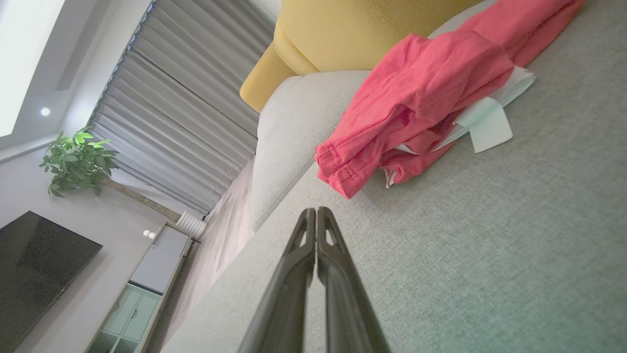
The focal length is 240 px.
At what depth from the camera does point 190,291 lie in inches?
84.75

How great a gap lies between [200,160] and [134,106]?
42.20 inches

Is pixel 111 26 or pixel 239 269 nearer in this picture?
pixel 239 269

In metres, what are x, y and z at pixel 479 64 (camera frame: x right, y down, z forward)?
(0.114, -0.090, 0.162)

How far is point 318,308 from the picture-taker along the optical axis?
0.21 metres

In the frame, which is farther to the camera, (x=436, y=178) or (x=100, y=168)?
(x=100, y=168)

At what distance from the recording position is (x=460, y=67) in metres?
0.16

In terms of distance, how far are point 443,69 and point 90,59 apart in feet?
13.73

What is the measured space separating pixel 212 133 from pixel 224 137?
0.18m

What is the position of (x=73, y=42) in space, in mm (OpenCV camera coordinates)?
(-2612, -1667, 2450)

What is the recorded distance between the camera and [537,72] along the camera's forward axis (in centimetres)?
17.6

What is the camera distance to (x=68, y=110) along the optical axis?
3.01 meters

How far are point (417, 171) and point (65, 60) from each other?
155.66 inches

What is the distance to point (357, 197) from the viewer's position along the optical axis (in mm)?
254

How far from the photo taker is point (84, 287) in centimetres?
207.1

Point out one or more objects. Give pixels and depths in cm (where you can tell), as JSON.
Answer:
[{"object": "TV", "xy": [34, 259]}, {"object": "plant", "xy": [79, 162], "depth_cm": 261.4}, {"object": "garment", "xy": [421, 97], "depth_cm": 15.9}]

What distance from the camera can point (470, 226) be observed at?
0.504 feet

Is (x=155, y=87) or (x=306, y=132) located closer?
(x=306, y=132)
